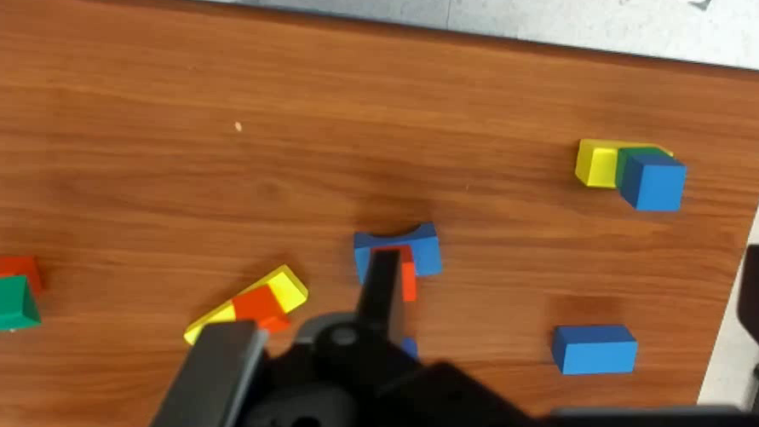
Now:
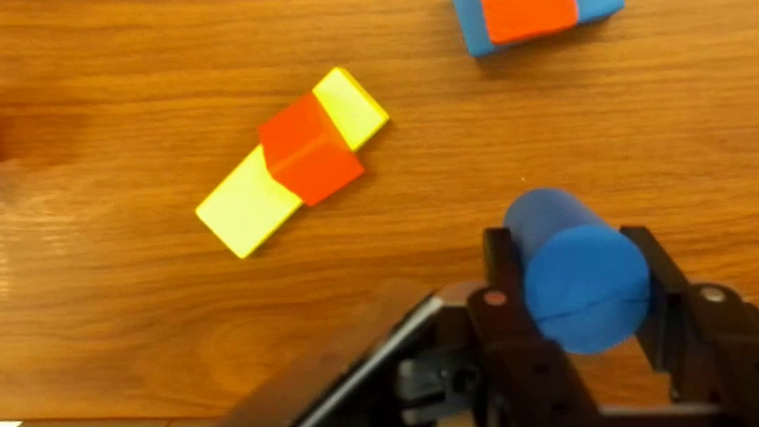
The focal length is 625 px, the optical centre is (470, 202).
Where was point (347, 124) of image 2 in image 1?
[284, 300]
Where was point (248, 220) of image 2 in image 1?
hidden
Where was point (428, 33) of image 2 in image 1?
[336, 252]
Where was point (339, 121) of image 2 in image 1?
[280, 299]
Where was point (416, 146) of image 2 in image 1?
[320, 305]
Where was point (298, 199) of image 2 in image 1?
hidden
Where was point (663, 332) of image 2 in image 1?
on the gripper
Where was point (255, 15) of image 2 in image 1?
[233, 230]
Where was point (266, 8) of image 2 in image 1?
[241, 227]
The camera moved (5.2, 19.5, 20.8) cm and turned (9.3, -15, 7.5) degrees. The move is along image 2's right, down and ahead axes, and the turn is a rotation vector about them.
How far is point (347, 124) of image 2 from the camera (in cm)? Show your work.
Match in image 1: (284, 300)
Lens distortion: small
With the camera's turn undone = (284, 300) rotated by (-9.3, 15, -7.5) degrees = (470, 415)
Shift in y = 415 − 124 = 291 px
Pixels from centre = 415 − 202 = 213 px
Depth = (focal length × move down − pixels from centre × move ahead) ÷ shift = (625 × 19.5 − 213 × 20.8) ÷ 291 = (12187.5 − 4430.4) ÷ 291 = 7757.1 ÷ 291 = 26.7 cm
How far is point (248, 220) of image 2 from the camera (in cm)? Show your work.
Match in image 1: hidden, so can't triangulate
Depth ≈ 27.7 cm
